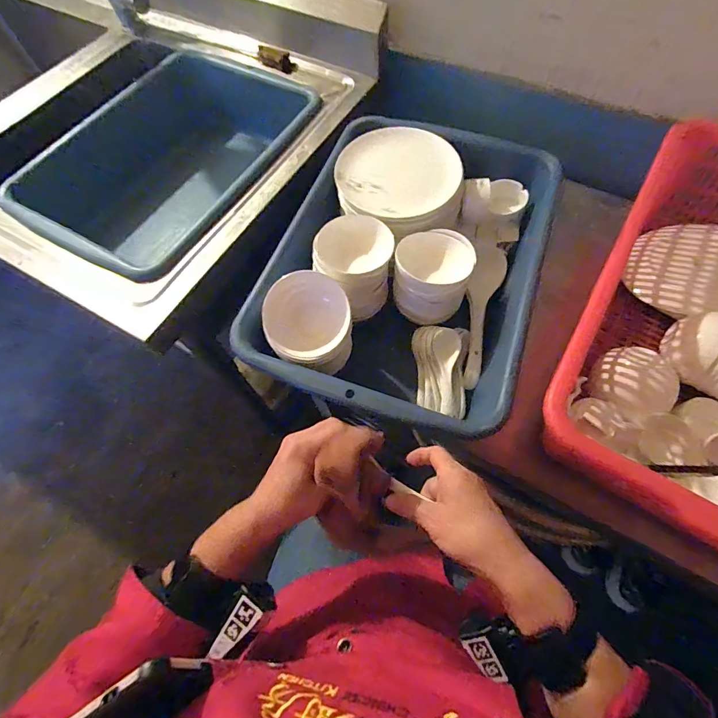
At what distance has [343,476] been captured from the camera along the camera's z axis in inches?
14.06

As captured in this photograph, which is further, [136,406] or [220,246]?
[136,406]

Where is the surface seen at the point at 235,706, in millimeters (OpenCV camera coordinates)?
(-68, 191, 227)

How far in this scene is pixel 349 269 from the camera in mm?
604

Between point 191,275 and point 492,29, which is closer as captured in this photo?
point 191,275

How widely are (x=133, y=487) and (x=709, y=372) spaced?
168.1cm

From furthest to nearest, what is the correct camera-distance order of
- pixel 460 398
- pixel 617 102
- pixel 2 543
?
pixel 2 543 > pixel 617 102 > pixel 460 398

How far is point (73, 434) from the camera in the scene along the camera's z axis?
4.802 ft

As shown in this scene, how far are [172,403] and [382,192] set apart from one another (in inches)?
46.52

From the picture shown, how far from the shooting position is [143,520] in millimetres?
1485

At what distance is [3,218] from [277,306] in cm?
61.4

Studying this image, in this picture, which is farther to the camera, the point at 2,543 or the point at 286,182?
the point at 2,543

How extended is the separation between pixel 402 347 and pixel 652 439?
1.228 ft

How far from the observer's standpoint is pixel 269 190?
25.91 inches

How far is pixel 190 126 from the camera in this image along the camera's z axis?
0.888 metres

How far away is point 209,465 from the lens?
1.572 m

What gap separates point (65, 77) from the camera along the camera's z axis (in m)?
0.864

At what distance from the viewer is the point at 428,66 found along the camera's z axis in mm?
739

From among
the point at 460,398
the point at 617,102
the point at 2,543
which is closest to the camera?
the point at 460,398

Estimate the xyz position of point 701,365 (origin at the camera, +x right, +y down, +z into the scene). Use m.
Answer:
(0.476, 0.007, 0.531)

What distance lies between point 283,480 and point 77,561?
4.732 feet

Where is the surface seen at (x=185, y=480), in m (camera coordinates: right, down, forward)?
(-0.664, 0.463, 1.542)

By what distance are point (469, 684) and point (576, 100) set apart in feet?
2.861
